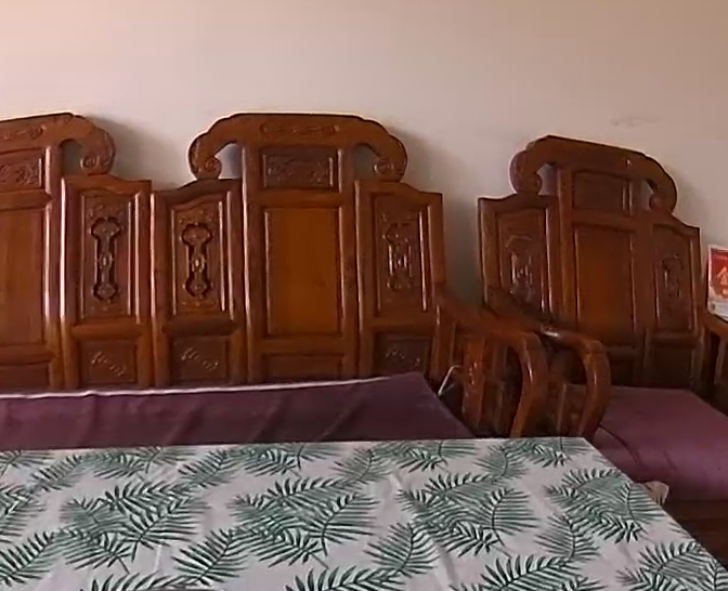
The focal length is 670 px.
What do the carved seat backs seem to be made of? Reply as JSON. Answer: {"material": "wood"}
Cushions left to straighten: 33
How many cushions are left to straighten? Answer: There are 33 cushions left to straighten.
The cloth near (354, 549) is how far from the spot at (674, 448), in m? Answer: 0.86 metres.
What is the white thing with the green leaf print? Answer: A tablecloth
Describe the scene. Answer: Carved wooden seats with purple cushions stand against a plain, light-colored wall. In front of them is a surface covered with a leaf-patterned cloth. Part of a red and white item is visible at the right edge.
